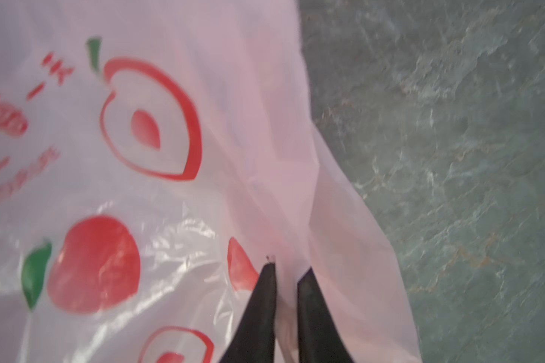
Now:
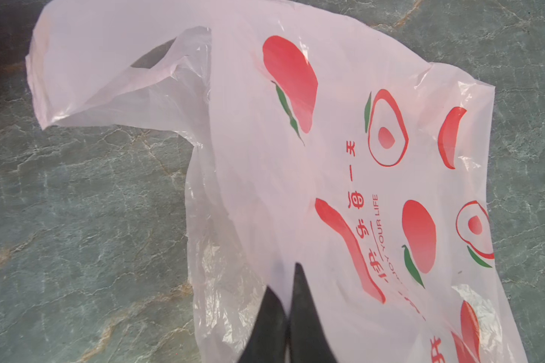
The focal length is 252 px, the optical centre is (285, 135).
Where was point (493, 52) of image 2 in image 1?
out of view
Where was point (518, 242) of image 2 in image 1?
[410, 235]
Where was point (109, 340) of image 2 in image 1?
out of view
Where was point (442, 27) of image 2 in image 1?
out of view
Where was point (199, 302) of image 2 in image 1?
out of view
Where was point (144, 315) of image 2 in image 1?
out of view
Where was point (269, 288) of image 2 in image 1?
moved
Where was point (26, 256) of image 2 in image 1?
out of view
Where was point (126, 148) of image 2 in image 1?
out of view
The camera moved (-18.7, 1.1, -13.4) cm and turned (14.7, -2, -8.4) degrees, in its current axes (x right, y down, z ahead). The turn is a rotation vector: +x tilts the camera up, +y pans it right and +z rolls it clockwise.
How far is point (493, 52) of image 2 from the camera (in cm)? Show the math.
In image 1: out of view, so can't triangulate
Depth by eye ~ 33.8 cm
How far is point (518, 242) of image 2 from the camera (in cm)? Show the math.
In image 1: (410, 235)
Lens distortion: small, but non-square pixels can throw off triangulation
Depth by eye ~ 29.4 cm
